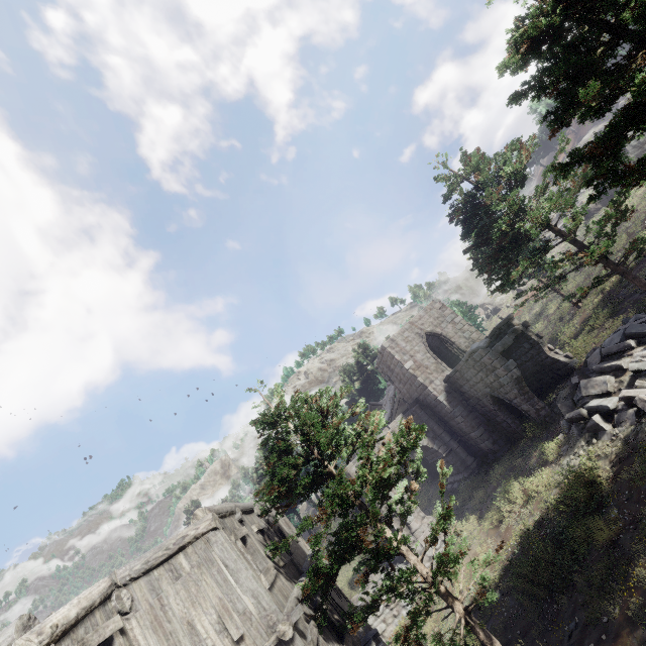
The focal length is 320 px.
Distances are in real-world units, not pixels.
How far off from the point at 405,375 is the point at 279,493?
1584 cm

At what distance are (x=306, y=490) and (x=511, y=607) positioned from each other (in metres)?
7.87

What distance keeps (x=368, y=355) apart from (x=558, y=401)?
43804 mm

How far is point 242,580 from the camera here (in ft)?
22.7

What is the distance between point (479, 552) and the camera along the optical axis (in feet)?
45.6

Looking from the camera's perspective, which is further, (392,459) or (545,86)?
(392,459)

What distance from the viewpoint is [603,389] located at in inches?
470

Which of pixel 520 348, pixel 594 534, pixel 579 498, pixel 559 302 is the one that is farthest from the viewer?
pixel 559 302

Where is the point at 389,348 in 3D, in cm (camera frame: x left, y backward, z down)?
(-465, -2273, 181)

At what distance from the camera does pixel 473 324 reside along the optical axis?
57312 mm

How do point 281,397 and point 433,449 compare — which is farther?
point 433,449

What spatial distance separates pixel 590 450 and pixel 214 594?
12.6m

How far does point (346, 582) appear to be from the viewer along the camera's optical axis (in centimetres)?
2456

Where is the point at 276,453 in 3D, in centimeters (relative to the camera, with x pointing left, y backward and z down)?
(149, -1026, 415)

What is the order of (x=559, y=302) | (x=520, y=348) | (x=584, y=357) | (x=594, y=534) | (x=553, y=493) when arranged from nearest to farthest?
(x=594, y=534)
(x=553, y=493)
(x=584, y=357)
(x=520, y=348)
(x=559, y=302)

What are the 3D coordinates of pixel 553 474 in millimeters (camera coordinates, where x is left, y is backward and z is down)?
(-9037, -12656, 5952)

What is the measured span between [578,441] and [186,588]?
14.1 m

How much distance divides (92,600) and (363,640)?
8816 millimetres

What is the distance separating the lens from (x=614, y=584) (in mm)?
7172

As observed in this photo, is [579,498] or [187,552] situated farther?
[579,498]

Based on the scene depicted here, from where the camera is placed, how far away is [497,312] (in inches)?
2635

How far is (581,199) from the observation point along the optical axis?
5275cm

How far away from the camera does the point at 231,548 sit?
7.30m
